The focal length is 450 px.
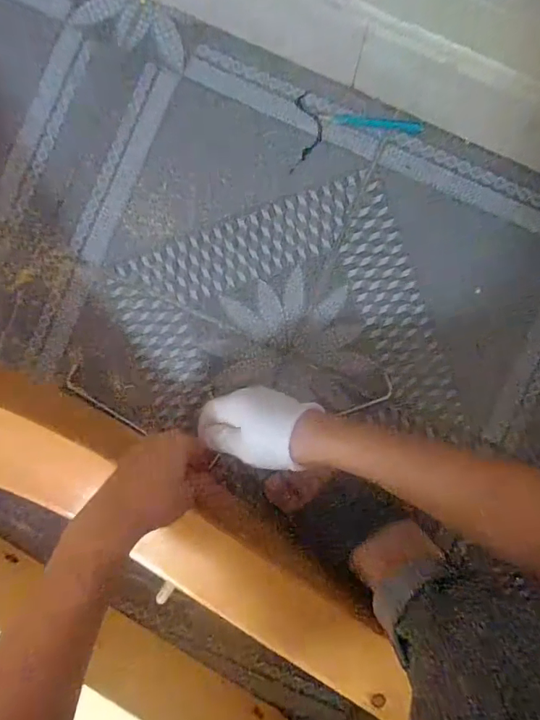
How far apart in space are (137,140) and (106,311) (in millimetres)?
191

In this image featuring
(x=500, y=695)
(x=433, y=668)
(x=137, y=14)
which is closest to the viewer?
(x=500, y=695)

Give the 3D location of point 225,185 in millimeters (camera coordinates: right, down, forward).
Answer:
(-49, -193, 502)

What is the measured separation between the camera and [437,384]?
496mm

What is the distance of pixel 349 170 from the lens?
49.6 centimetres

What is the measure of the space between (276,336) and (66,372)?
0.236 meters

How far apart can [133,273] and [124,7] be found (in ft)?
0.938

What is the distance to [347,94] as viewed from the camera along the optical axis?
491mm

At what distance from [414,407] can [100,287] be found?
374 mm

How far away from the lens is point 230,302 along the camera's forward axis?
0.505 metres

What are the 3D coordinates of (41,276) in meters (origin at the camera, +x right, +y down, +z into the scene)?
(-0.256, -0.094, 0.515)

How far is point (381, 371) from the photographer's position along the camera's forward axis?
50.1 cm

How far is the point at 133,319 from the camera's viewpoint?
0.511 metres

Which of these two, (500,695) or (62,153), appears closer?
(500,695)

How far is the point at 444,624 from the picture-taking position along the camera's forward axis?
1.056 ft

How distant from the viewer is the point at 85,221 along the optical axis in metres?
0.508

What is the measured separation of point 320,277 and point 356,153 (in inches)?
5.52

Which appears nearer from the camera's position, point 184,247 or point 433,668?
point 433,668

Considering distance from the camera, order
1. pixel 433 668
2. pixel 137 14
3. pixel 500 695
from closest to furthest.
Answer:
pixel 500 695 < pixel 433 668 < pixel 137 14

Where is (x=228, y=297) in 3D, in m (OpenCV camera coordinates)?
(-0.046, -0.070, 0.505)

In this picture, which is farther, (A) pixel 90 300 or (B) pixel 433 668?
(A) pixel 90 300

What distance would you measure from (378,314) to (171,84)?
13.38 inches

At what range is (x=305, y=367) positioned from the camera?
1.653 feet
